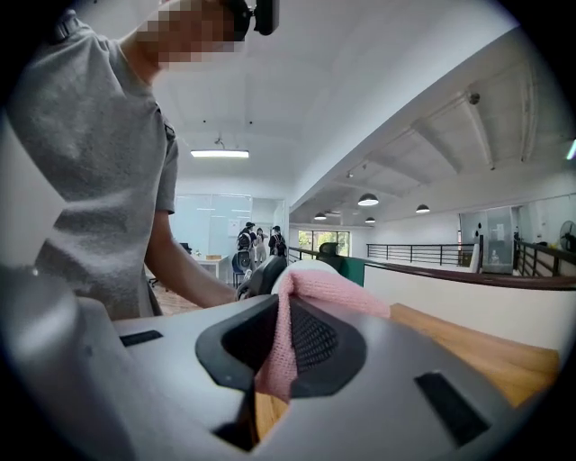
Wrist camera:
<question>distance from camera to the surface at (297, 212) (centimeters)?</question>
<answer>563.3 cm</answer>
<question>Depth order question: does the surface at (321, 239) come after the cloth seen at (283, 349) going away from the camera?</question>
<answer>yes</answer>
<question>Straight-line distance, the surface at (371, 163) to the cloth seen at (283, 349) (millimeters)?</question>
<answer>4520 mm</answer>
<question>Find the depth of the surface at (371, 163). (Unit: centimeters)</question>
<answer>336.0 cm</answer>
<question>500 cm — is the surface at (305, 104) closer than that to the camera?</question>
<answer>yes</answer>
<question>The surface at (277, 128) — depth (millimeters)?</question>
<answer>2744 mm</answer>
